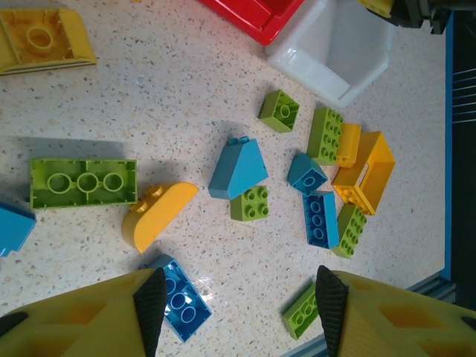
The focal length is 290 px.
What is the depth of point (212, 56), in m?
0.27
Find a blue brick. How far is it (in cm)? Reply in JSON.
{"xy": [182, 305], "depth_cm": 23.1}
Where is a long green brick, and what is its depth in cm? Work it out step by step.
Pixel: (84, 182)
Opposite edges: (82, 159), (83, 205)
Apparent span = √((83 - 82)² + (205 - 159)²) = 46 px
Real span ≈ 3.0 cm
Depth = focal length · real span / apparent span = 290 · 3.0 / 46 = 18.9 cm
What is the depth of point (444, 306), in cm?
6.5
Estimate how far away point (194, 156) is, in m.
0.26
